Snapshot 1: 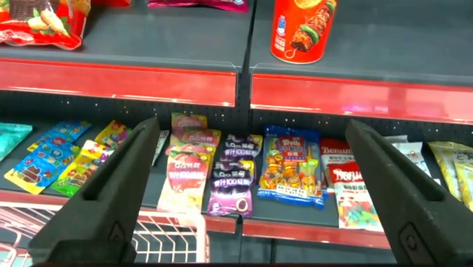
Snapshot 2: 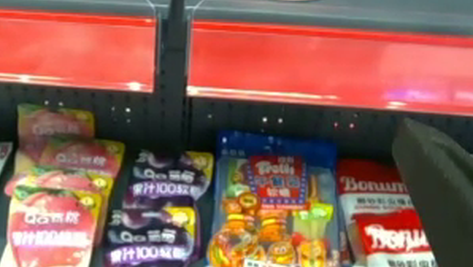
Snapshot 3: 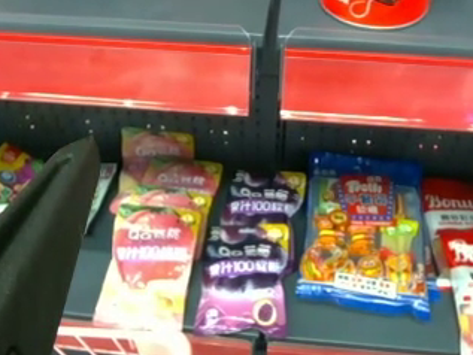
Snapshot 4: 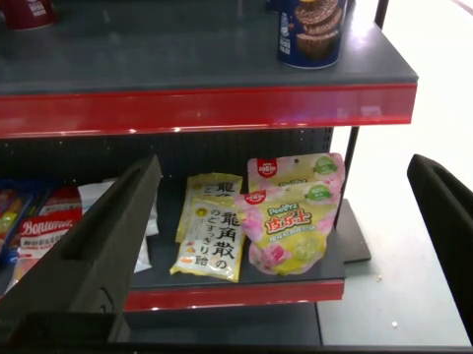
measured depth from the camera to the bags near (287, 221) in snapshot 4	56.0cm.
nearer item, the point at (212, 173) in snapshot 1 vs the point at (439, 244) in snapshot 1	The point at (439, 244) in snapshot 1.
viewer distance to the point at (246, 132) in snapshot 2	74.2cm.
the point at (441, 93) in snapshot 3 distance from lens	26.5cm.
